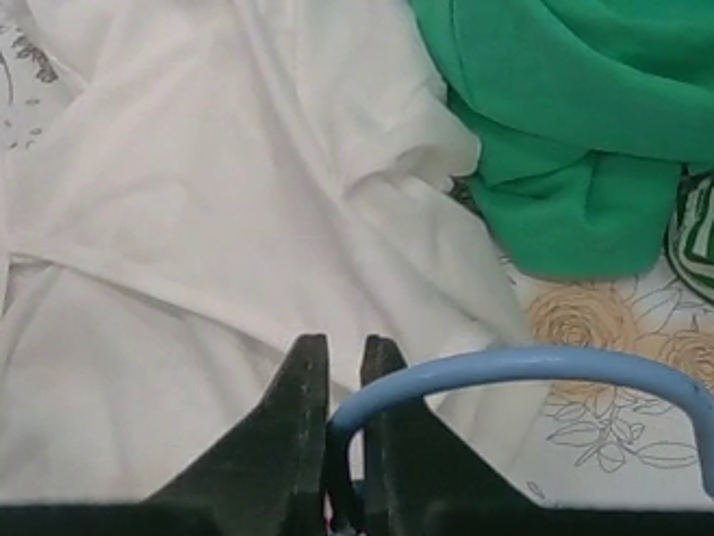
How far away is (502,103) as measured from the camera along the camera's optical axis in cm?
27.0

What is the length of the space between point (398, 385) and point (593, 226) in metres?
0.192

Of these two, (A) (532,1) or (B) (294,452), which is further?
(A) (532,1)

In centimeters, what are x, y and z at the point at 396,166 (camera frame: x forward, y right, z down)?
(26.4, 1.2, -3.2)

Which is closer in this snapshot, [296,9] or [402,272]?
[402,272]

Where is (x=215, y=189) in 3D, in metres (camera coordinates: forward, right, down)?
(0.348, -0.057, -0.032)

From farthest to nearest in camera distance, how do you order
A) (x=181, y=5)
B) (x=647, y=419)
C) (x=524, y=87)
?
1. (x=181, y=5)
2. (x=647, y=419)
3. (x=524, y=87)

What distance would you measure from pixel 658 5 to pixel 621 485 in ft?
0.505

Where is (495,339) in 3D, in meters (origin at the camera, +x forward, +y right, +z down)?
(0.282, 0.046, 0.023)

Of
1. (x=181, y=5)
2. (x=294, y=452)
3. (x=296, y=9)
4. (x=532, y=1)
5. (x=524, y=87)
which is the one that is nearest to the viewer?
(x=294, y=452)

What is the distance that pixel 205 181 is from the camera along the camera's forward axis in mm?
350

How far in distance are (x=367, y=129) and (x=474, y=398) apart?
0.103m

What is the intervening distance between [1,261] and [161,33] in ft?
0.395

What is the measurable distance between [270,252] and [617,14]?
15.7 centimetres

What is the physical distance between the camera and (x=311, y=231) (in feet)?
0.995

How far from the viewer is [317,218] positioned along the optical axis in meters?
0.289

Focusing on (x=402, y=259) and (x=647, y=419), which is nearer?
(x=402, y=259)

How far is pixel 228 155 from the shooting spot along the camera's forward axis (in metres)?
0.351

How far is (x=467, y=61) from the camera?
0.868 ft

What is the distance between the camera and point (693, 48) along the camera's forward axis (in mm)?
240

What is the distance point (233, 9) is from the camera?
0.348 m

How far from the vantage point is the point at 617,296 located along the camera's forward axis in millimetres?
302

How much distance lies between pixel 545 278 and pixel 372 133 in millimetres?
89
